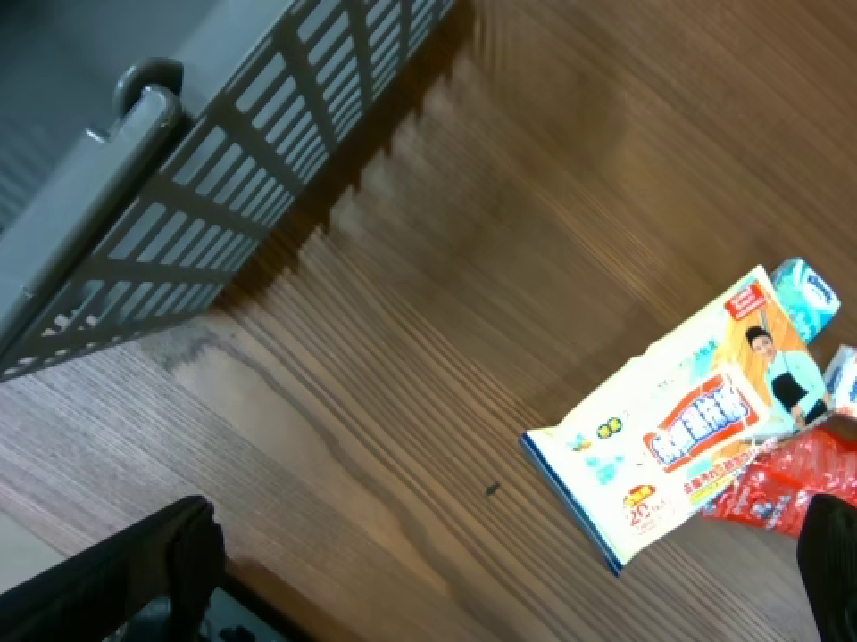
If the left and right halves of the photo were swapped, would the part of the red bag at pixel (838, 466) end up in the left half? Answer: yes
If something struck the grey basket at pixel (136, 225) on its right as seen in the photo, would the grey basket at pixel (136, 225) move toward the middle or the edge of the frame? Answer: the edge
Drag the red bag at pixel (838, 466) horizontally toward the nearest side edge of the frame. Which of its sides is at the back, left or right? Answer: left
